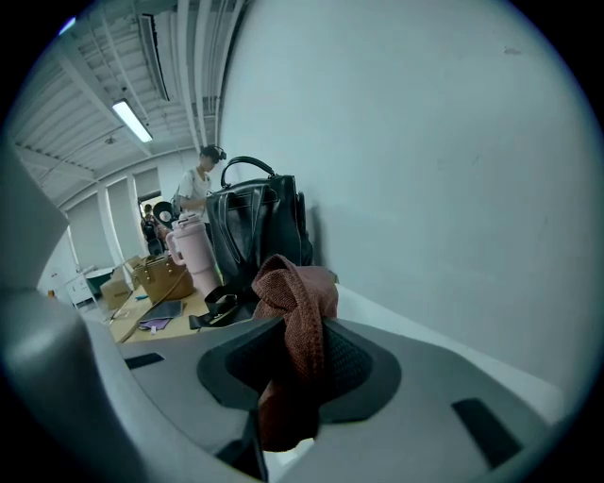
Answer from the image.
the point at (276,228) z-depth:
0.324 m.
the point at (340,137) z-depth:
0.252 m.
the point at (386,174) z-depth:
0.202 m.
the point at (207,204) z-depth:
0.330 m.
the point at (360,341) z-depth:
0.064 m.
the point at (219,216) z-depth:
0.284 m.
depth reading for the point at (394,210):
0.209 m.
